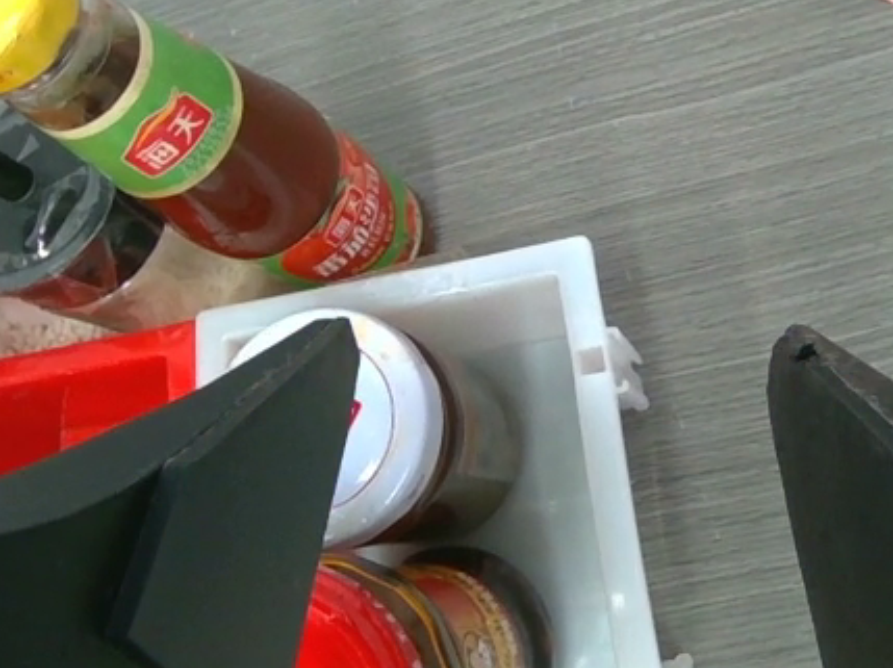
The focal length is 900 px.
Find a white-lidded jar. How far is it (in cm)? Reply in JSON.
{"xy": [431, 448], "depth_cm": 22.6}
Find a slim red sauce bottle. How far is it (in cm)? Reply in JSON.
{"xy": [205, 140], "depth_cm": 21.7}
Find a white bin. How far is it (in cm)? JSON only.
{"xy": [500, 309], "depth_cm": 26.8}
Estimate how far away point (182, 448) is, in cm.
9.1
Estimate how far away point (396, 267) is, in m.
0.31
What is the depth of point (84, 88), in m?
0.19
